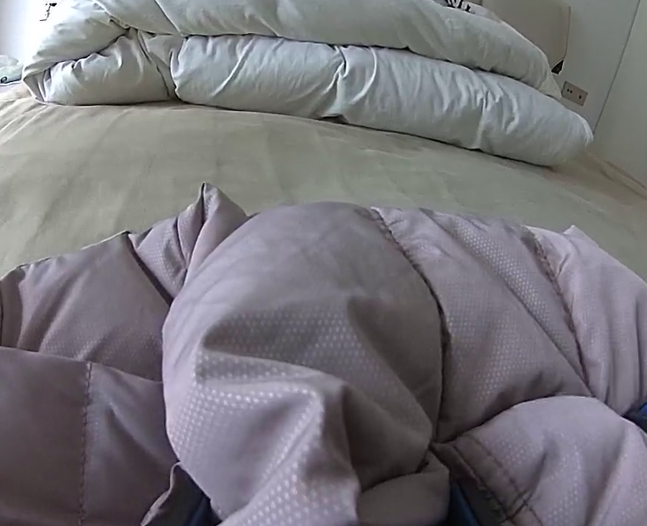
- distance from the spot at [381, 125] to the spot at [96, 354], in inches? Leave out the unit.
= 24.3
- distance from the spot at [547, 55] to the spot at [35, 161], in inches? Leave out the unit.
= 75.1
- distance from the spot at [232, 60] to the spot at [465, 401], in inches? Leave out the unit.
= 24.1
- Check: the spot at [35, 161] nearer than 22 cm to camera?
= no
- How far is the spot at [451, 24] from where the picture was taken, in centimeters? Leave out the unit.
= 62.9
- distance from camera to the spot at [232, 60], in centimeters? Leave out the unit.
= 59.8
